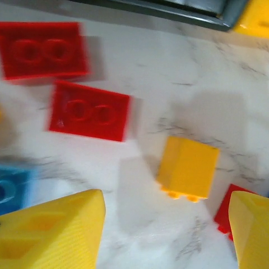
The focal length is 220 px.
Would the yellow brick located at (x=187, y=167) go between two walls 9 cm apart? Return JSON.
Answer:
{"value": true}
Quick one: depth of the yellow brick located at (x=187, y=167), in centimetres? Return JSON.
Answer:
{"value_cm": 15.4}
